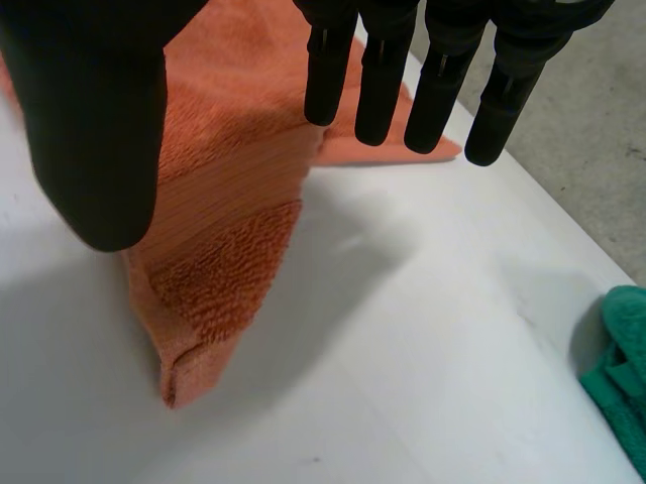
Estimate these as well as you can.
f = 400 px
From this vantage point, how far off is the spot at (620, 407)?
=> Estimated at 22.8 cm.
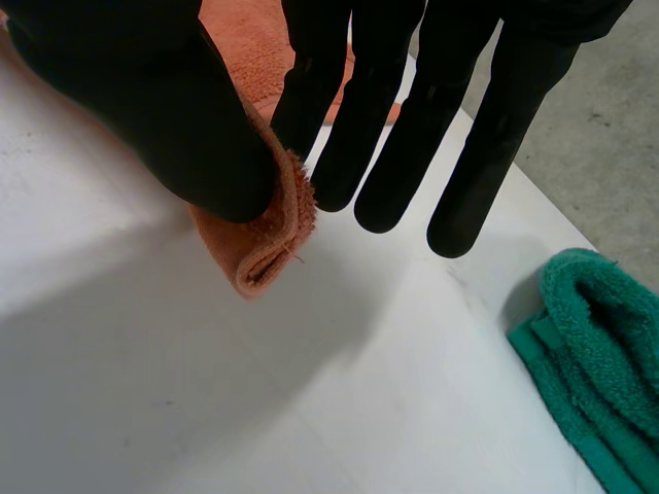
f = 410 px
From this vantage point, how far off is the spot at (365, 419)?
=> Estimated at 15.9 cm.
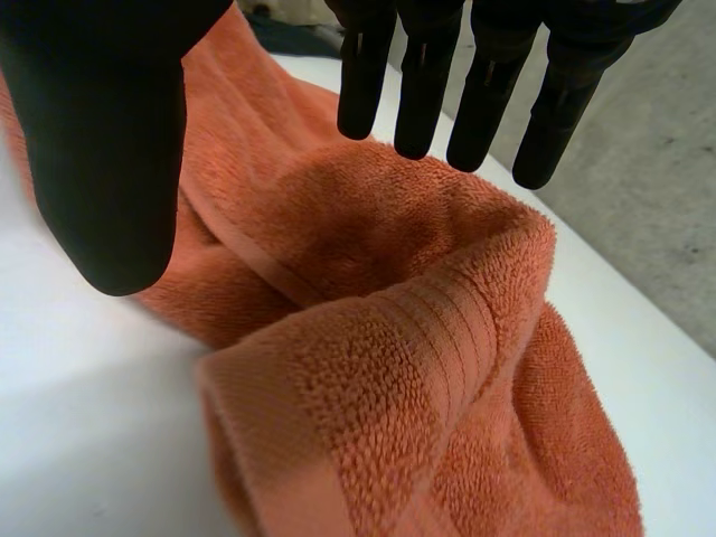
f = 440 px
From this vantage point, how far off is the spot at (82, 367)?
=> Estimated at 16.5 cm.
